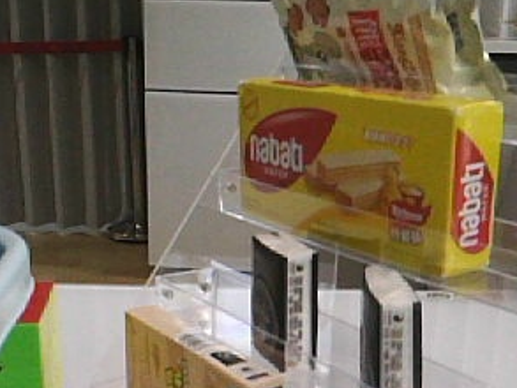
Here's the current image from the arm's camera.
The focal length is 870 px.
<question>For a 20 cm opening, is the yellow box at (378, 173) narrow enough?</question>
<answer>Yes</answer>
